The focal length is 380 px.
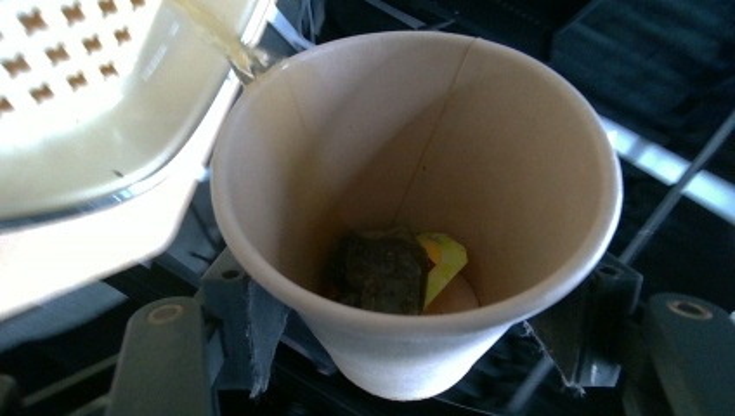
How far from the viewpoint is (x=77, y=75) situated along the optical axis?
4.60 inches

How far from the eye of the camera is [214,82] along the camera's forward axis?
144 mm

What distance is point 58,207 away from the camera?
10.5cm

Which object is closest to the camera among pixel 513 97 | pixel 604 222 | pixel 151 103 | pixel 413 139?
pixel 604 222

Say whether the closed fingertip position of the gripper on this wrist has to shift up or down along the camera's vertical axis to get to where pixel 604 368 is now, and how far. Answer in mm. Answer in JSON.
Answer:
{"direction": "down", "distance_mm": 25}

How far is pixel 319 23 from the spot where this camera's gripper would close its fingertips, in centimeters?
206.2

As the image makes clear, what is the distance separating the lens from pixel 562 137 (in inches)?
2.94

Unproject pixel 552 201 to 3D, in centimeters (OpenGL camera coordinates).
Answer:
(3.9, 0.1, -7.9)

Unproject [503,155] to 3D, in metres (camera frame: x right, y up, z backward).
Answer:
(0.033, 0.013, -0.092)

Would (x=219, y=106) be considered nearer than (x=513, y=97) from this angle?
No

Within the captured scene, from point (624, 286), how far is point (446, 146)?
0.056 m

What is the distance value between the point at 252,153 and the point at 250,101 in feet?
0.033

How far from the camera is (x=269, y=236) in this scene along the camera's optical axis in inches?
3.24

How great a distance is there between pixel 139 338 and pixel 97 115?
102mm

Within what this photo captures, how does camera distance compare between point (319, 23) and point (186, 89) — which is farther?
point (319, 23)

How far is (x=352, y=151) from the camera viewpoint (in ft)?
0.351

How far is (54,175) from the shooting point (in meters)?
0.111

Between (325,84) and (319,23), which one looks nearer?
(325,84)

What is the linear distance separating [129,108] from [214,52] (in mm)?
37

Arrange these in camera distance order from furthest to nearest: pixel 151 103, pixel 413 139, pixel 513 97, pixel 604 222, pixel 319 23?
pixel 319 23 → pixel 151 103 → pixel 413 139 → pixel 513 97 → pixel 604 222

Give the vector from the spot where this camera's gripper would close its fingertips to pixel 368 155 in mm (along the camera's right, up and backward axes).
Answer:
(-8, 22, 0)

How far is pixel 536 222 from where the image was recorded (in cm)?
8.5

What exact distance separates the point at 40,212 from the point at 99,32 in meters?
0.058

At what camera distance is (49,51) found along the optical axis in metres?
0.106

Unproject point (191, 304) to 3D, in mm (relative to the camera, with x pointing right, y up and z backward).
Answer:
(-32, -18, -69)

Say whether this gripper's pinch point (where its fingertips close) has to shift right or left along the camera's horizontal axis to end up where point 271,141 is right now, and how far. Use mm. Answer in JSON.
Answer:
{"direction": "left", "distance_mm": 29}

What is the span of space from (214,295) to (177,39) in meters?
0.111
